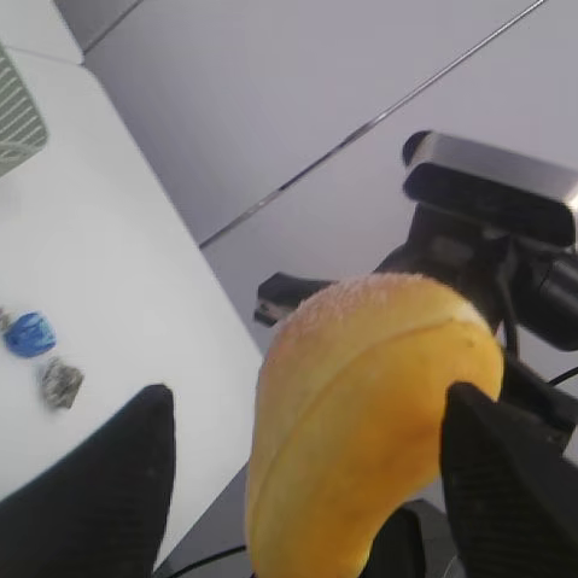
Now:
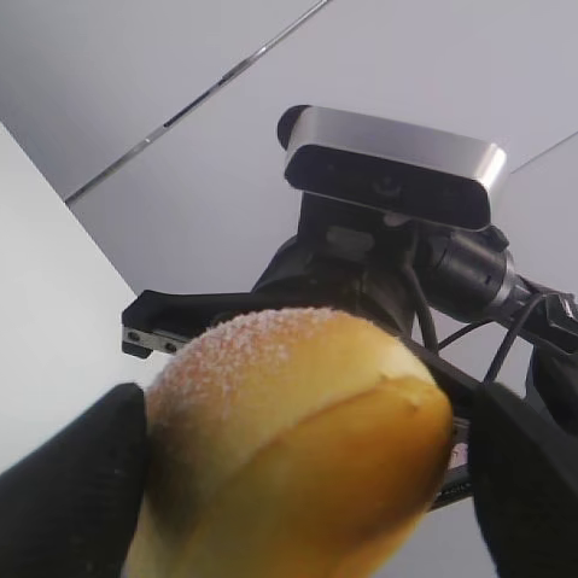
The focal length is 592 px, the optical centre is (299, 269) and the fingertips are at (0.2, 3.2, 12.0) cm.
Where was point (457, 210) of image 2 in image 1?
[547, 228]
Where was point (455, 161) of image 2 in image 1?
[549, 185]
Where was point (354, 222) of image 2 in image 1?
[457, 234]
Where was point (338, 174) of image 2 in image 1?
[447, 190]
